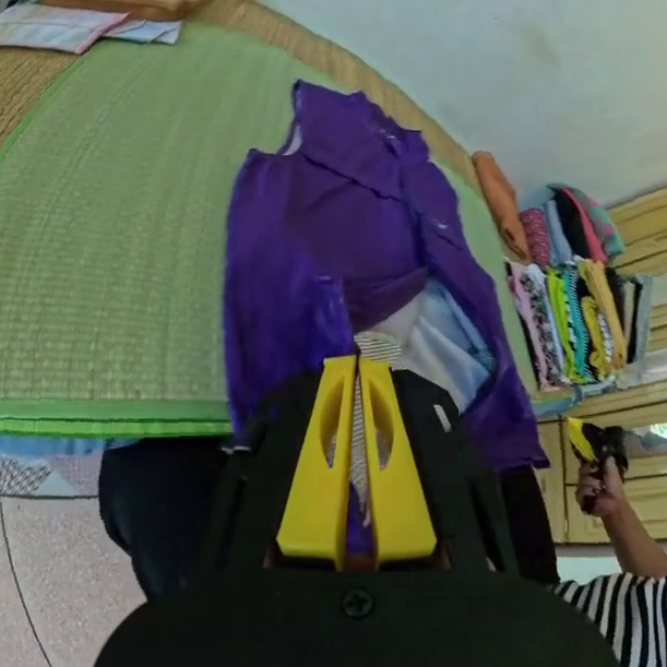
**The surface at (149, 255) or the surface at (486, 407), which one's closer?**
the surface at (149, 255)

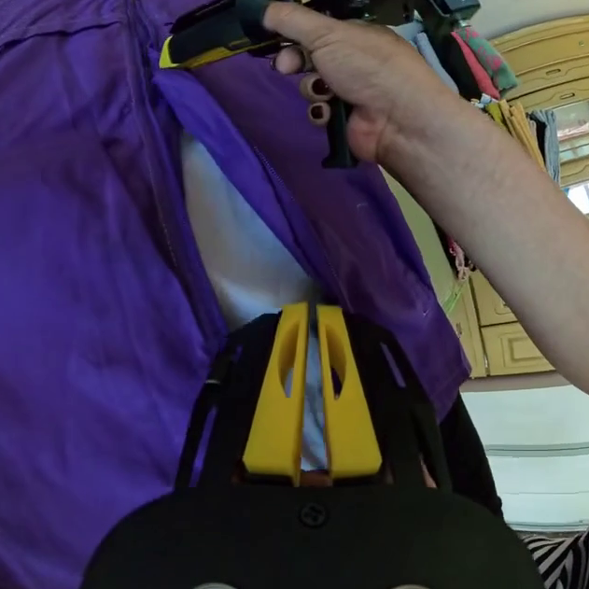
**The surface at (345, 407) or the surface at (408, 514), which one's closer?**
the surface at (408, 514)

